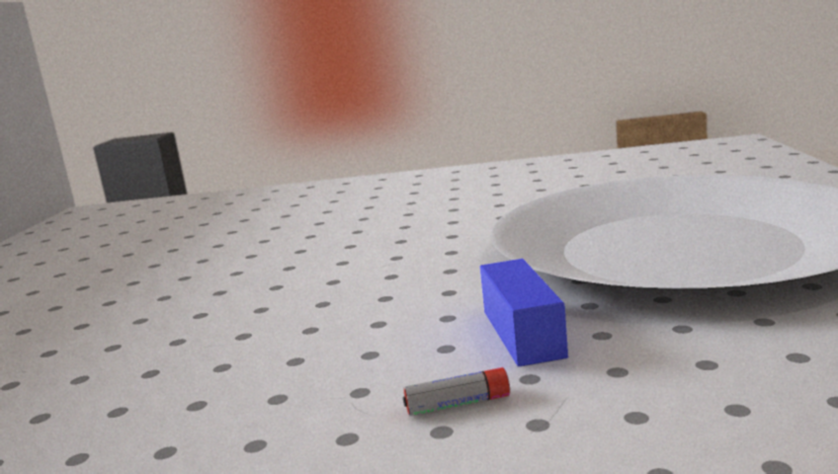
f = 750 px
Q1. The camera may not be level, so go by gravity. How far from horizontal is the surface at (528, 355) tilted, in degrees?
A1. About 90°

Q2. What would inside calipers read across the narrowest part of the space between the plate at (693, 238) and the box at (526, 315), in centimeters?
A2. About 0.8cm

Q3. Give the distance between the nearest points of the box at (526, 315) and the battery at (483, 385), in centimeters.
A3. About 2.2cm

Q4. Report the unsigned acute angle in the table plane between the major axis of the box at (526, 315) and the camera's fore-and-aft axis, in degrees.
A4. About 6°

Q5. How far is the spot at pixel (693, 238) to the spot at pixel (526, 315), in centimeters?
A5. About 22.2cm

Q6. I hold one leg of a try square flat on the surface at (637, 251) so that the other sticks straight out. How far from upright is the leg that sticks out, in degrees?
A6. About 0°

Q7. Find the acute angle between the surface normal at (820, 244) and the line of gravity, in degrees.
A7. About 21°

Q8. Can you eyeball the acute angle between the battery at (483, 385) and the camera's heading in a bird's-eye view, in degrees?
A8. About 82°

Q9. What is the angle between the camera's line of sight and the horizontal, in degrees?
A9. About 16°

